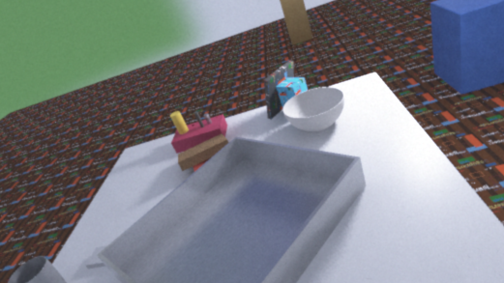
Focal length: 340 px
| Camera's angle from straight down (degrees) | 62° |
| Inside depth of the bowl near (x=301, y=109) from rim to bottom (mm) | 60 mm |
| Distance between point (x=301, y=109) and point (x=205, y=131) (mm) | 280 mm |
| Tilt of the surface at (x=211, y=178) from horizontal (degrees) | 90° |
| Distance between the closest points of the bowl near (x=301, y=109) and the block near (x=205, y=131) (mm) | 200 mm |
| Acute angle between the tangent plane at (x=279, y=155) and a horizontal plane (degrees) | 90° |
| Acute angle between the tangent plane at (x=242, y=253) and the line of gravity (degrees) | 90° |
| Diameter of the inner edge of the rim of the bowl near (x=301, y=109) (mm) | 153 mm |
